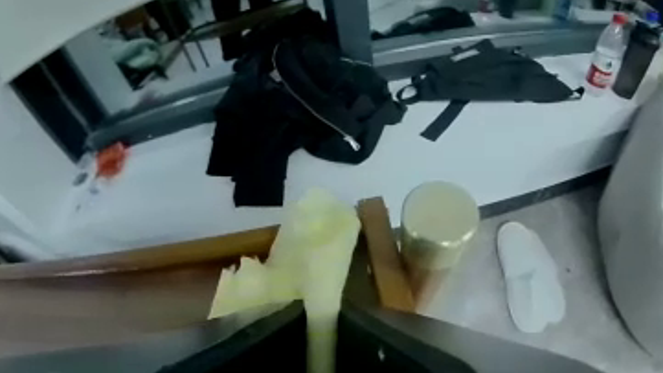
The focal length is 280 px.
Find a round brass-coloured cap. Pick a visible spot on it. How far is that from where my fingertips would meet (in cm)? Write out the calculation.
Where the fingertips would meet: pixel (302, 298), depth ~ 10.7 cm
Round brass-coloured cap: pixel (436, 223), depth ~ 8.1 cm
Ahead = object depth - fingertip depth = 8.1 - 10.7 = -2.6 cm
Right of the fingertips ~ 4.3 cm
Down from the fingertips ~ -3.6 cm
Total distance = sqrt(ahead**2 + right**2 + down**2) = sqrt((-2.6)**2 + 4.3**2 + (-3.6)**2) = 6.2 cm
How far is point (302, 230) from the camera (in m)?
0.124
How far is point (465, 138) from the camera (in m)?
0.557
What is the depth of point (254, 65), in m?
0.589
